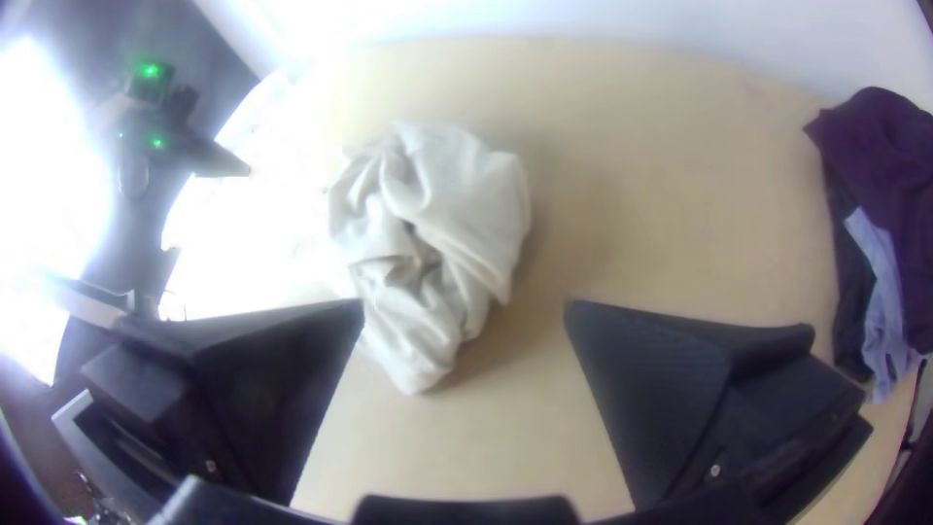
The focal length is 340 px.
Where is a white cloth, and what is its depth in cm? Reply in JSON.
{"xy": [429, 206], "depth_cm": 22.9}
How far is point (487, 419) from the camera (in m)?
0.226
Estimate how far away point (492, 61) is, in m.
0.444
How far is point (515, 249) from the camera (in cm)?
24.6
